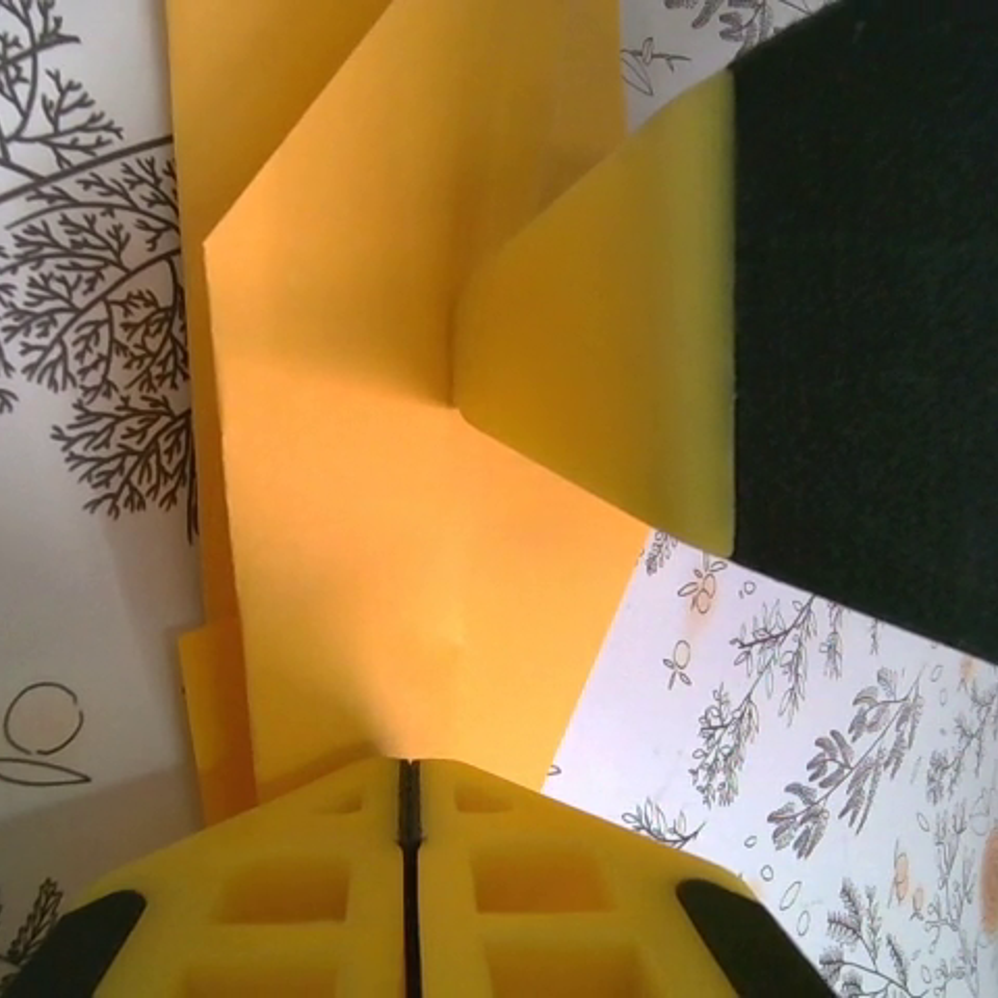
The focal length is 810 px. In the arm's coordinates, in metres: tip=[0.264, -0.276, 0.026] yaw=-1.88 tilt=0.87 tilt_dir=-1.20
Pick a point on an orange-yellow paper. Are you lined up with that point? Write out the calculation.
Orange-yellow paper: pixel (425, 593)
Where the gripper would land if lowered straight down: (356, 779)
Offset right in the picture ≈ 0.012 m
Offset up in the picture ≈ 0.023 m
Picture right, in the arm's axes = (cos(yaw), sin(yaw)) = (cos(-1.88), sin(-1.88)) = (-0.304, -0.953)
Picture up, in the arm's axes = (-sin(yaw), cos(yaw)) = (0.953, -0.304)
Move = offset right × picture right + offset up × picture up = 0.012 × (-0.304, -0.953) + 0.023 × (0.953, -0.304) = (0.018, -0.018) m
New position = tip + move = (0.264, -0.276) + (0.018, -0.018) = (0.282, -0.294) m
Length of the move = √(0.018² + (-0.018)²) = 0.025 m
Lined up (within 0.02 m)? 0.025 ≥ 0.02, so no
